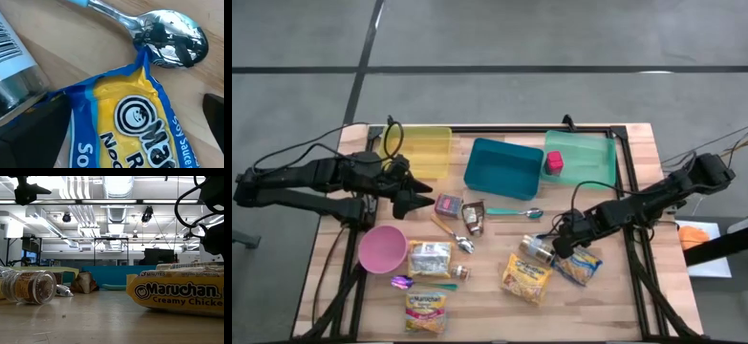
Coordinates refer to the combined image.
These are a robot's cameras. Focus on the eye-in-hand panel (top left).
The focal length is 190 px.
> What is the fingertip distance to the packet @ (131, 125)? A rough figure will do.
2 centimeters.
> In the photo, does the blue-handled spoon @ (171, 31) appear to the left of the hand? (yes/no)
No.
